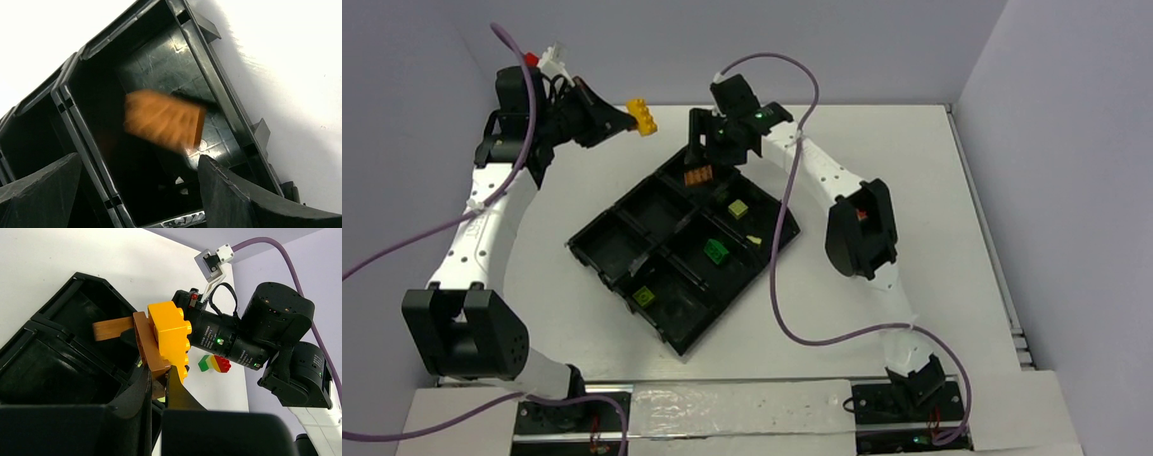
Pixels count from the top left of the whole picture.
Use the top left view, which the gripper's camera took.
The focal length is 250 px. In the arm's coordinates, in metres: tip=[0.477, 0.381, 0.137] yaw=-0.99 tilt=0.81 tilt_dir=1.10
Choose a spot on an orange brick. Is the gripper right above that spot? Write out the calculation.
Orange brick: pixel (164, 120)
Going straight down, the gripper lands at: (181, 135)
Error right in the picture ≈ -0.016 m
Error up in the picture ≈ 0.012 m
Picture right, in the arm's axes = (cos(yaw), sin(yaw)) = (cos(-0.99), sin(-0.99)) = (0.549, -0.836)
Picture up, in the arm's axes = (-sin(yaw), cos(yaw)) = (0.836, 0.549)
Move = error right × picture right + error up × picture up = -0.016 × (0.549, -0.836) + 0.012 × (0.836, 0.549) = (0.001, 0.020) m
New position = tip + move = (0.477, 0.381) + (0.001, 0.020) = (0.478, 0.401) m
Distance to move = √(0.001² + 0.020²) = 0.02002 m
Lined up (within 0.02 m)? 0.02002 ≥ 0.02, so no
